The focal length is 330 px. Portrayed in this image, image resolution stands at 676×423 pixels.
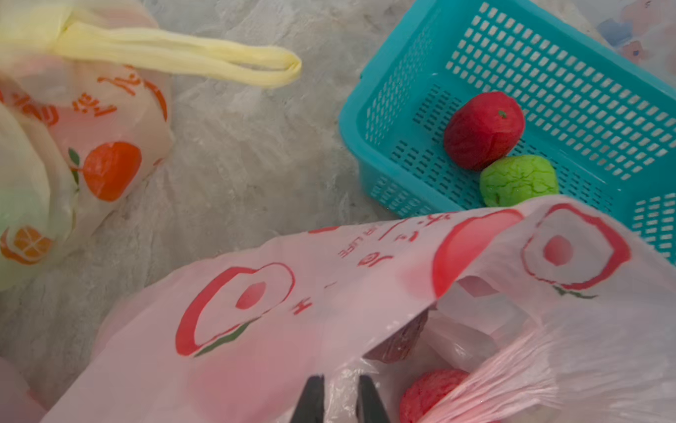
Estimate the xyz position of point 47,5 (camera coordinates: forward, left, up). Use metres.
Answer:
(0.205, 0.182, 0.121)

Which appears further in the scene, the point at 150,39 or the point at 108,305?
the point at 108,305

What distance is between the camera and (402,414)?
0.26 meters

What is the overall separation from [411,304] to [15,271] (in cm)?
27.0

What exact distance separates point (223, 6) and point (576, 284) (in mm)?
430

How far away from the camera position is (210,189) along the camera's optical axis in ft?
1.02

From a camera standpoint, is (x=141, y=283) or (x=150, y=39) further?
(x=141, y=283)

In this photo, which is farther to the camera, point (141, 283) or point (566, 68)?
point (566, 68)

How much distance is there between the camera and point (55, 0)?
20.8cm

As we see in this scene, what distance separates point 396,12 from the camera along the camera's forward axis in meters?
0.44

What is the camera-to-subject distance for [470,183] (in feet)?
1.19

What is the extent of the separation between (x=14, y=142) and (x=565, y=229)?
31.0cm

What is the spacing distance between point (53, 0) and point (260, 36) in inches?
8.21

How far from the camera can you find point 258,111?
34.8cm

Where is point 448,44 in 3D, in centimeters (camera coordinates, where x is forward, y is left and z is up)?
(38.5, -13.1, 18.5)

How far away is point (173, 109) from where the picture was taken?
331 mm

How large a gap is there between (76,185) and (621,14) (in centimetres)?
77.2

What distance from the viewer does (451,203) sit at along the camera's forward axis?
23.6cm

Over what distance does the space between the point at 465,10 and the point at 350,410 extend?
0.39m

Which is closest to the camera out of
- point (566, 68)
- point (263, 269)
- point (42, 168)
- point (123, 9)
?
point (263, 269)

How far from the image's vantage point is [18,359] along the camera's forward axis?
9.55 inches

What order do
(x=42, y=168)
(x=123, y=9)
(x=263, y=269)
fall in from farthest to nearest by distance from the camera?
(x=123, y=9), (x=42, y=168), (x=263, y=269)

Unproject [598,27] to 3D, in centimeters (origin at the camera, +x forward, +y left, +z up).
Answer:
(56.2, -45.4, 30.0)
